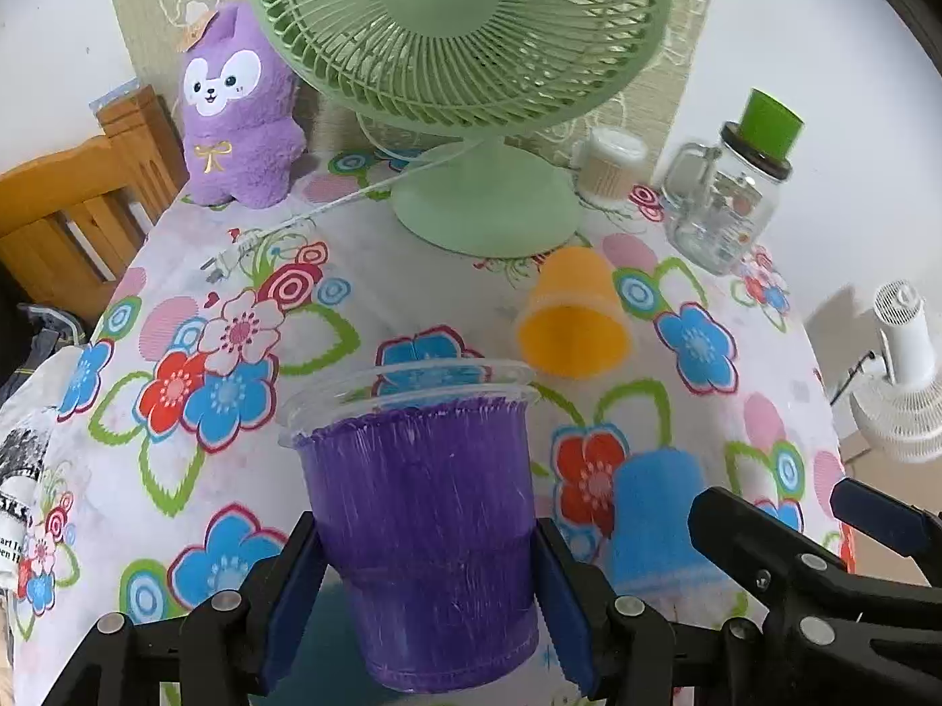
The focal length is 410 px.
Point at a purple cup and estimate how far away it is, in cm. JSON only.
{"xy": [414, 460], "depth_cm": 8.8}
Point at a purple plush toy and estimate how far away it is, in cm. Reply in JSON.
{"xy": [242, 134], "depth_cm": 28.6}
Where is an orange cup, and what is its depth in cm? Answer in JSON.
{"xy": [572, 329], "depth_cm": 26.0}
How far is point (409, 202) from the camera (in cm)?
33.0
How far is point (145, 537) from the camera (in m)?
0.223
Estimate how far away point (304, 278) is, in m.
0.311
